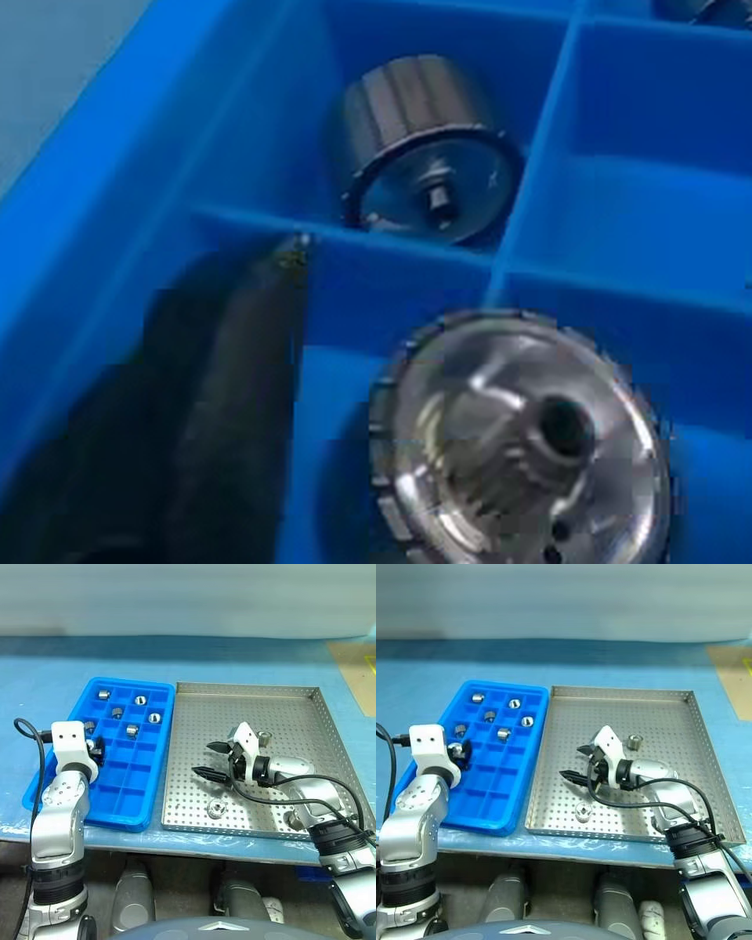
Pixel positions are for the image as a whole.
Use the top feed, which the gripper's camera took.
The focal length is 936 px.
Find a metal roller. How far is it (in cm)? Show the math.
Location: (520, 471)
Opposite edges: (323, 486), (673, 486)
Apparent size = 673 - 323 = 350 px
Real size ≈ 4.4 cm
Depth = focal length × real size / apparent size = 936 × 4.4 / 350 = 11.8 cm
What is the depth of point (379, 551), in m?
0.108
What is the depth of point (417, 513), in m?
0.107
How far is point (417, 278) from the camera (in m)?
0.142
